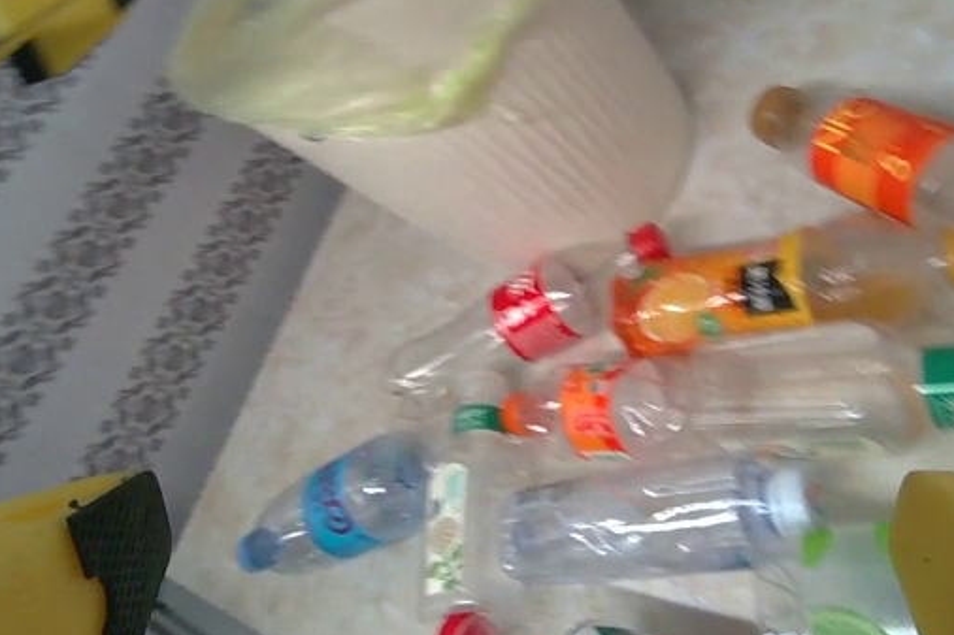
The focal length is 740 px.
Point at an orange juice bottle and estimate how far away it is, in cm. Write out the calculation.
Position in the image: (866, 268)
Edge pixels: (795, 230), (807, 325)
Apparent span = sqrt((807 - 795)^2 + (325 - 230)^2) = 96 px
Actual span ≈ 5.1 cm
Depth = focal length * actual span / apparent span = 740 * 5.1 / 96 = 39.3 cm
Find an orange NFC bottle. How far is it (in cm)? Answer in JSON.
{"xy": [915, 168], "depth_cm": 36.6}
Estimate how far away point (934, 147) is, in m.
0.363
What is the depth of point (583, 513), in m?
0.400
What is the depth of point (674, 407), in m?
0.396
